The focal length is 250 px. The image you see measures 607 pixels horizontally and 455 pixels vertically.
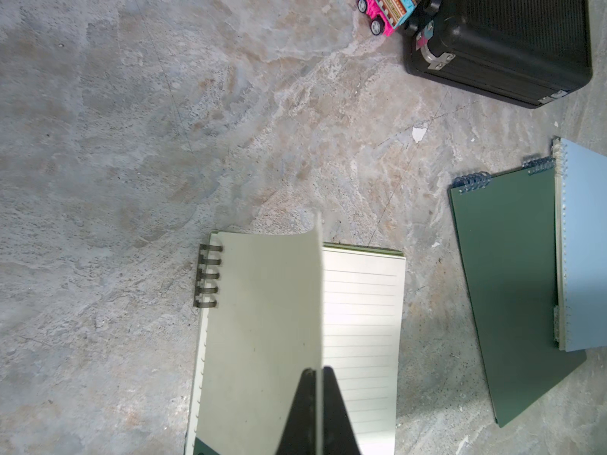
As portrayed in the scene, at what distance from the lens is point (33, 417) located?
16.8cm

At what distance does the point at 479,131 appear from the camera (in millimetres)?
295

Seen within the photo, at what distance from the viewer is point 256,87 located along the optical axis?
8.73 inches

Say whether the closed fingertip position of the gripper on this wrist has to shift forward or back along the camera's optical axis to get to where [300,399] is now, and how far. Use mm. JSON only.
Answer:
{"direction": "back", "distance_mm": 18}

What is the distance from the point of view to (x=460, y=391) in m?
0.269

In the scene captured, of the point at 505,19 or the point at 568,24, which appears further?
the point at 568,24

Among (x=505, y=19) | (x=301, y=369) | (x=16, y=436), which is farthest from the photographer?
(x=505, y=19)

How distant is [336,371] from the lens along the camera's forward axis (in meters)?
0.227

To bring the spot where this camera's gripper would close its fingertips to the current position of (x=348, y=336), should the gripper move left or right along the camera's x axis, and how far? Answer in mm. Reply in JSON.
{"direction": "right", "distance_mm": 36}

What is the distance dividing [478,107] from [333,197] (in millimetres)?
221

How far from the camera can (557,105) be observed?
0.342 metres

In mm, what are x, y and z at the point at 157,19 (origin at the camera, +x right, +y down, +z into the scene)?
(-110, -148, 203)

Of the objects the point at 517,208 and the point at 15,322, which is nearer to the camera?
the point at 15,322

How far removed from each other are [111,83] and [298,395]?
22.9 cm

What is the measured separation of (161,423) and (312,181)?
0.682ft

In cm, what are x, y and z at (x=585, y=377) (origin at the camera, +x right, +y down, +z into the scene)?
(39.5, 19.5, 33.0)

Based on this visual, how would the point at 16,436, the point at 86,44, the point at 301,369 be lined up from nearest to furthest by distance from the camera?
the point at 301,369
the point at 16,436
the point at 86,44

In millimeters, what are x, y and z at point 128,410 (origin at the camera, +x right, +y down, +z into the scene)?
(-121, 119, 182)

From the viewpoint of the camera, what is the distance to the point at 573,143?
1.147 ft

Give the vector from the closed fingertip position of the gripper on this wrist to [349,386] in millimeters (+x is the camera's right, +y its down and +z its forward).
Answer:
(37, 85, 136)

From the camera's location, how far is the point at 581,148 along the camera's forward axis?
1.115ft

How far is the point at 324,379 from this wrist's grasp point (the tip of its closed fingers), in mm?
10

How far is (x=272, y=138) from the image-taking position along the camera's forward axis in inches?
8.79

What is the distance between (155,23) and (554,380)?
0.559m

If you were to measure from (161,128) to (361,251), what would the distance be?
19.1 centimetres

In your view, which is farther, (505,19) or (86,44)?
(505,19)

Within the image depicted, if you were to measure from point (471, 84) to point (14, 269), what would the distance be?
413 millimetres
